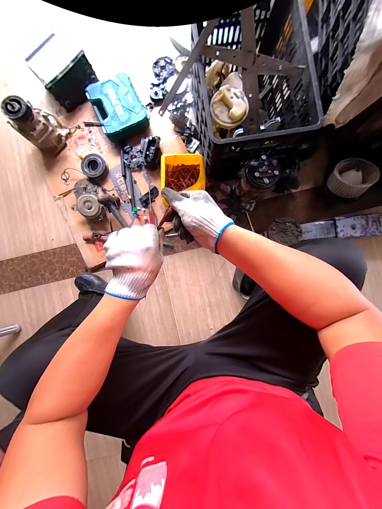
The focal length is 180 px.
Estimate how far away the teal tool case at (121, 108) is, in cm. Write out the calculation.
Opposite edges: (106, 79), (133, 136)
Real size: about 28.0 cm
Size in pixels = sqrt((133 - 106)^2 + (136 - 79)^2) = 63 px
Depth = focal length * real size / size in pixels = 180 * 28.0 / 63 = 80.0 cm
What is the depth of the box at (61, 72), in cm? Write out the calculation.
Opposite edges: (37, 46), (86, 101)
Real size: about 32.5 cm
Size in pixels = sqrt((86 - 37)^2 + (101 - 46)^2) = 74 px
Depth = focal length * real size / size in pixels = 180 * 32.5 / 74 = 79.1 cm
